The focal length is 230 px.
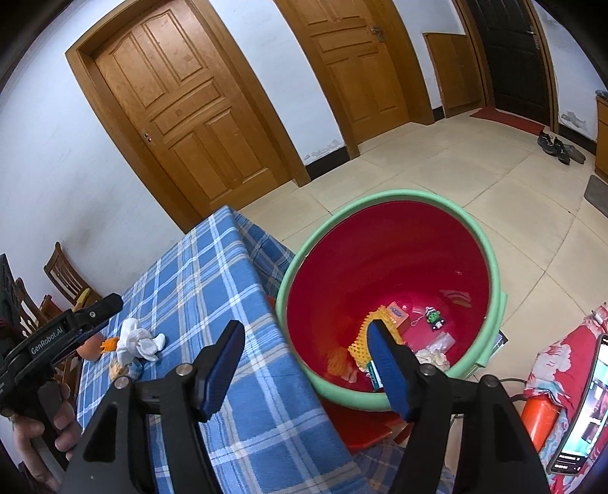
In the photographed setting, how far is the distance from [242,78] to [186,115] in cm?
49.6

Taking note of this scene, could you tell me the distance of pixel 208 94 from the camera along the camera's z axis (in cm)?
120.0

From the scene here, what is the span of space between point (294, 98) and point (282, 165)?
0.578 meters

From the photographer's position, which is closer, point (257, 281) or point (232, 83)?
point (257, 281)

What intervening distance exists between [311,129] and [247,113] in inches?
18.89

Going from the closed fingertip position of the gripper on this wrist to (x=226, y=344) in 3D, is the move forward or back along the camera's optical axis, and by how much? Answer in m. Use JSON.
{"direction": "back", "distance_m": 0.036}

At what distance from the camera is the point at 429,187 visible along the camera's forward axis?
3.574 feet

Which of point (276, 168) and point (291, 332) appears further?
point (276, 168)

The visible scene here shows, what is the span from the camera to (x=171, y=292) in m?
0.330

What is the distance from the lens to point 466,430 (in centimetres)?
5.1

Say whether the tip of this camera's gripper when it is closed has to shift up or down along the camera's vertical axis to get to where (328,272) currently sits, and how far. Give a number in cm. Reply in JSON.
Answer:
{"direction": "up", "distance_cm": 2.5}

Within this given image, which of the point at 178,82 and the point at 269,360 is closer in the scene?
the point at 269,360

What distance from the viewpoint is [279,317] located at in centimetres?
24.9

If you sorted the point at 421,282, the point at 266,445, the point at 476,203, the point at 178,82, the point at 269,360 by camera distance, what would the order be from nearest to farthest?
the point at 266,445 → the point at 269,360 → the point at 421,282 → the point at 476,203 → the point at 178,82

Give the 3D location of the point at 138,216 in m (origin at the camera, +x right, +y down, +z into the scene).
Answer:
(-1.170, -0.340, 1.311)

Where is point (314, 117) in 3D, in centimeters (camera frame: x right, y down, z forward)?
(6.4, -99.5, 135.9)

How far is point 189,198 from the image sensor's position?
161.2 centimetres

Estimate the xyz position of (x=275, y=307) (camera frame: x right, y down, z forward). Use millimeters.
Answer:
(-33, 49, 262)

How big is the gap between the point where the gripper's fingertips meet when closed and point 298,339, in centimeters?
13.9

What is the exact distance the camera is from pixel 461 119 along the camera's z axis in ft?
4.913

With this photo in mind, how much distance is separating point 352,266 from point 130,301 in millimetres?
452

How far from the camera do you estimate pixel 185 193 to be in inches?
62.23

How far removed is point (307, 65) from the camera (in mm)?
1112

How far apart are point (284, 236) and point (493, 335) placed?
123.4 centimetres

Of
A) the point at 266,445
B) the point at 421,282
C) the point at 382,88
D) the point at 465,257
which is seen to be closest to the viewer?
the point at 266,445

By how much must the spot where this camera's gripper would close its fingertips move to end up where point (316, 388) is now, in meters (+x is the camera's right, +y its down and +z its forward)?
(0.009, 0.068, 0.048)

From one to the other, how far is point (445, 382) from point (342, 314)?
319mm
